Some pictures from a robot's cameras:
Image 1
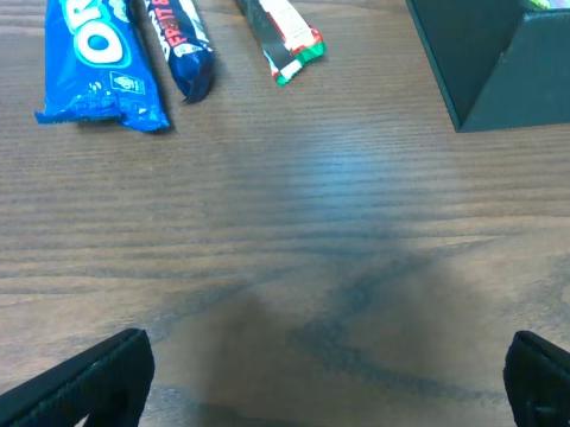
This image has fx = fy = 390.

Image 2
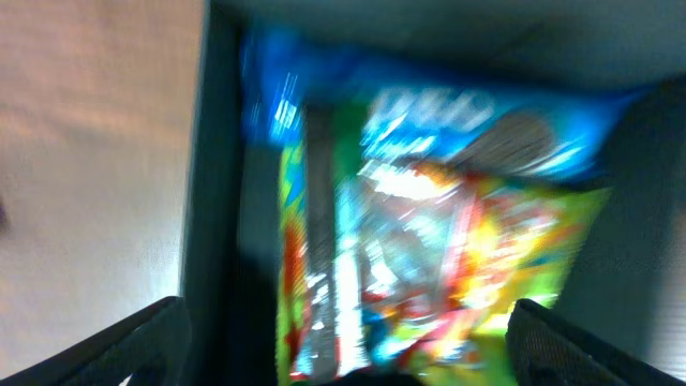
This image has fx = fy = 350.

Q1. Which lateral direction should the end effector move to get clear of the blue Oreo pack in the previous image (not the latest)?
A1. Right

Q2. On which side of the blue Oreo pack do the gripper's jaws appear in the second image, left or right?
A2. Left

